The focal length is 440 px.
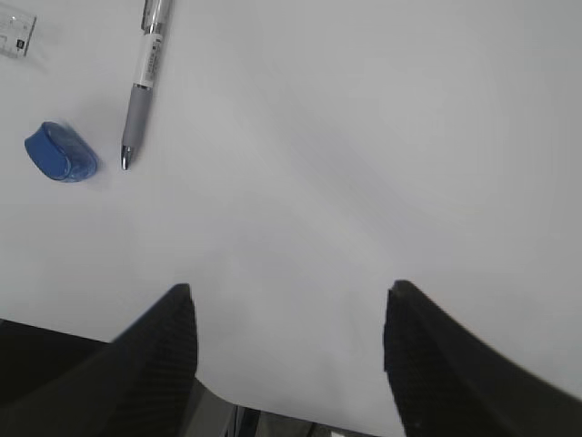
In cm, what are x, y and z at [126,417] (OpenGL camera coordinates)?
(-2.7, -3.5, -7.2)

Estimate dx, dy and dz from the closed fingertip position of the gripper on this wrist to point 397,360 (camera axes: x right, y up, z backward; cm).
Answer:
(2.6, -1.3, 1.4)

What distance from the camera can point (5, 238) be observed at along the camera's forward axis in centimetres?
31.0

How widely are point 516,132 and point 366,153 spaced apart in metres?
0.10

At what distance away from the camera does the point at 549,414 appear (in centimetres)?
6.3

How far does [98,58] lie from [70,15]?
3.2cm

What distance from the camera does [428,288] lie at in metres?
0.31

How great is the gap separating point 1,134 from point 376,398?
31.6 centimetres

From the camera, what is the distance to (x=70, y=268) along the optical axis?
12.26 inches

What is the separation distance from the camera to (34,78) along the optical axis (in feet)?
0.97

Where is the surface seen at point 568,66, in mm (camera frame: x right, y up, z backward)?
(178, 87, -291)

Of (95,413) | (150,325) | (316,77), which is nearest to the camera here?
(95,413)

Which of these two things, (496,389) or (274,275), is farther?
(274,275)

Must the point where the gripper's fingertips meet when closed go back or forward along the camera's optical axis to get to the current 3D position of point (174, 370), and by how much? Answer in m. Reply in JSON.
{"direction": "back", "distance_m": 0.023}

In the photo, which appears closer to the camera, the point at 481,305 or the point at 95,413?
the point at 95,413

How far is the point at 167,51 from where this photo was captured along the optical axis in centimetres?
29.3

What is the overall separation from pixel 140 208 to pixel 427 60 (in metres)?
0.21

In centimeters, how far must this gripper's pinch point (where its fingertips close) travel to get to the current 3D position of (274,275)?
19.2

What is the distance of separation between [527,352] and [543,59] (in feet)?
0.65

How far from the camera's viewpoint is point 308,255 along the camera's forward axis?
1.013ft

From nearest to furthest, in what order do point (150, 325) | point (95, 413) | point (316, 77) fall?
point (95, 413)
point (150, 325)
point (316, 77)

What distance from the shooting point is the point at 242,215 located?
1.003 feet

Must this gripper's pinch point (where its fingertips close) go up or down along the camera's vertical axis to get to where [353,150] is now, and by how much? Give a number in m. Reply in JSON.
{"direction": "up", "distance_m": 0.059}

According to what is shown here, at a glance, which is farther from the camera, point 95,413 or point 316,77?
point 316,77

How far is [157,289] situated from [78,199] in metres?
0.08

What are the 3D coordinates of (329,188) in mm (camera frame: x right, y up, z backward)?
(25, 8, -303)

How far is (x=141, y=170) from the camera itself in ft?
0.99
